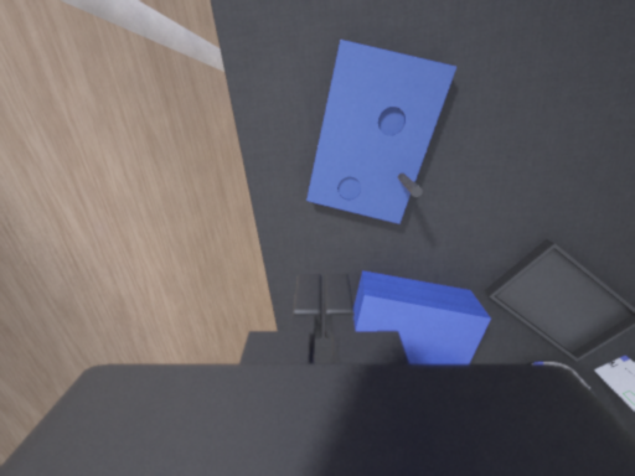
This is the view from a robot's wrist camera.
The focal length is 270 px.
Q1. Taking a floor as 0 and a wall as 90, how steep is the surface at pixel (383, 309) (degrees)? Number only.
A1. 0

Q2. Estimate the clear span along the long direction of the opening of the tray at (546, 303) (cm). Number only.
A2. 13

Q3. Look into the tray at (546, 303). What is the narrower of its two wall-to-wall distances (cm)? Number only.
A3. 7

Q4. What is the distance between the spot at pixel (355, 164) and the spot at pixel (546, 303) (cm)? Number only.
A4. 26

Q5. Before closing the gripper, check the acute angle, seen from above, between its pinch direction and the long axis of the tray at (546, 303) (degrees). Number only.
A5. 36

